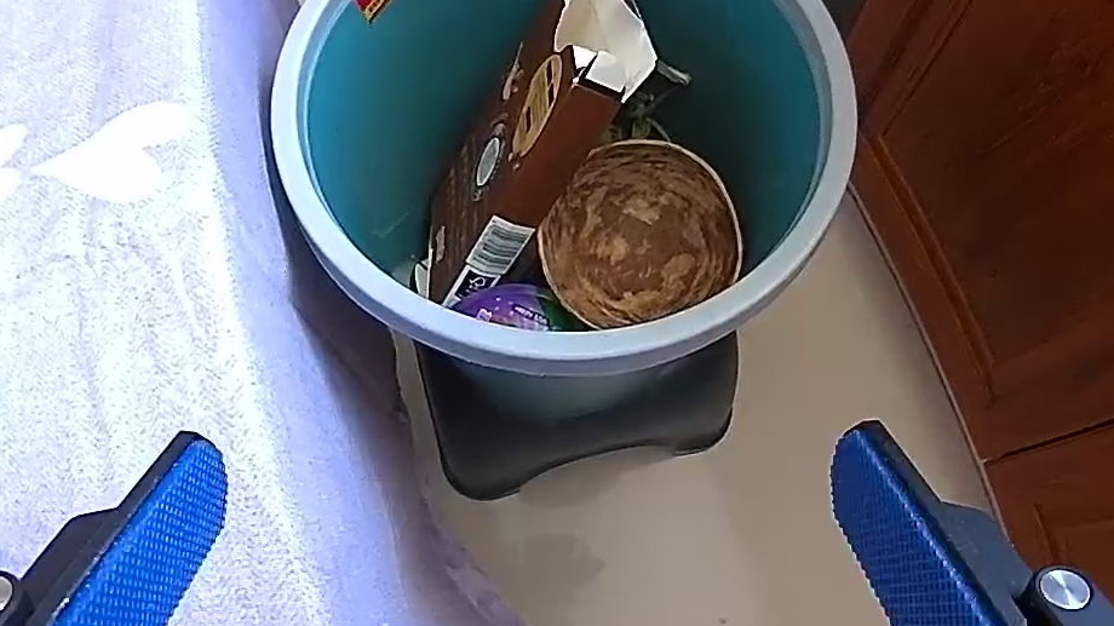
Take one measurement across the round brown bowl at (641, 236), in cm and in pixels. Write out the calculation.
True size ≈ 10.3 cm
Edges: (538, 262), (730, 198)
Size in the image = sqrt((730 - 538)^2 + (262 - 198)^2) = 202 px
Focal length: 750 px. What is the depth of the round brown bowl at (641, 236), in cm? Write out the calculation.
Depth = focal length * true size / size in the image = 750 * 10.3 / 202 = 38.2 cm
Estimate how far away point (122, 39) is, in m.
0.238
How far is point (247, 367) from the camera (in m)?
0.190
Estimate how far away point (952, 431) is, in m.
0.630
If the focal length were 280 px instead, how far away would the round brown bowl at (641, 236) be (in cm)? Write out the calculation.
Depth = focal length * true size / size in the image = 280 * 10.3 / 202 = 14.3 cm
